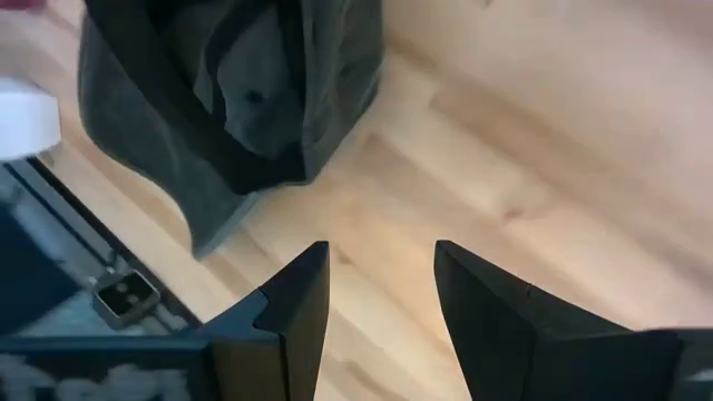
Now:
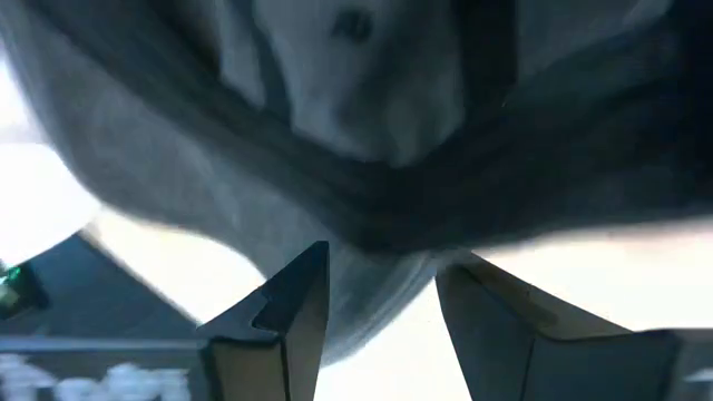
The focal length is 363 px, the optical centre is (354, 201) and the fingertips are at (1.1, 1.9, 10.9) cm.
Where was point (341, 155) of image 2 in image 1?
[245, 148]
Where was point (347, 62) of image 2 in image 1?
[249, 110]
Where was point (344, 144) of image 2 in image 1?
[247, 144]
